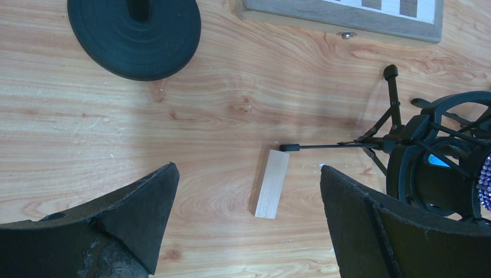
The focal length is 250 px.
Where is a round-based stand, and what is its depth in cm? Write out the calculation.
Pixel: (137, 35)
Edge pixels: (79, 40), (198, 40)
Span in the image = 198 - 79 = 119 px
Actual span ≈ 10.0 cm
Depth = focal length × actual span / span in the image = 250 × 10.0 / 119 = 21.0 cm
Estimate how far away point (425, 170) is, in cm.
21.5
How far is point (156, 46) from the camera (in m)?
0.224
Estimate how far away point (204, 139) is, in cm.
25.9
